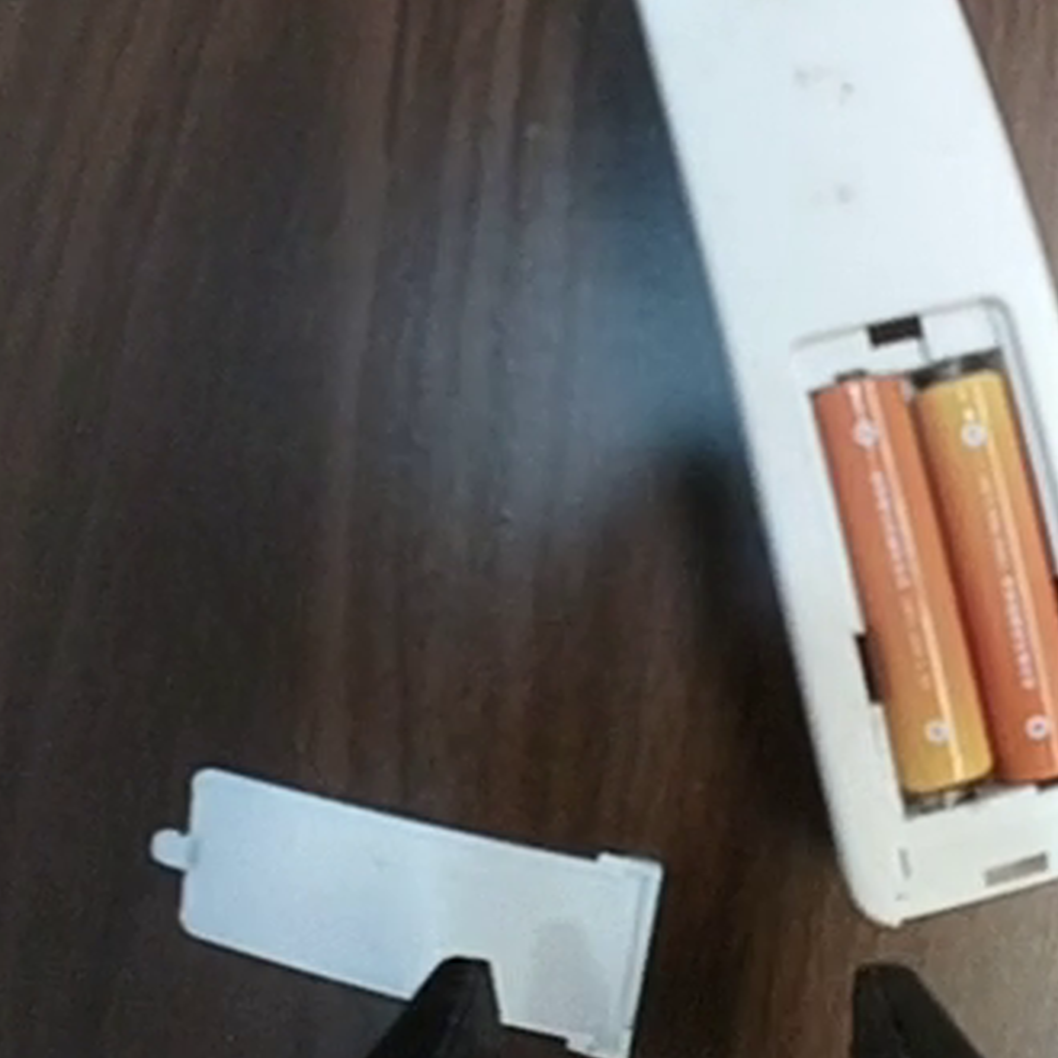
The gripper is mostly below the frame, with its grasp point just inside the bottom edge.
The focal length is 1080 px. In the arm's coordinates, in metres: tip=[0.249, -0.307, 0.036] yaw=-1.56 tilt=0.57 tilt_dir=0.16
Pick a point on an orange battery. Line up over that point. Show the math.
Orange battery: pixel (867, 421)
Spot straight below the gripper: (696, 922)
Error right in the image ≈ 0.019 m
Error up in the image ≈ 0.057 m
Image right, in the arm's axes = (cos(yaw), sin(yaw)) = (cos(-1.56), sin(-1.56)) = (0.011, -1.000)
Image up, in the arm's axes = (-sin(yaw), cos(yaw)) = (1.000, 0.011)
Move = error right * image right + error up * image up = 0.019 * (0.011, -1.000) + 0.057 * (1.000, 0.011) = (0.057, -0.018) m
Goal = tip + move = (0.249, -0.307) + (0.057, -0.018) = (0.306, -0.325) m
Distance to move = sqrt(0.057^2 + (-0.018)^2) = 0.060 m
Lined up before moving (within 0.02 m)? 0.060 >= 0.02, so no
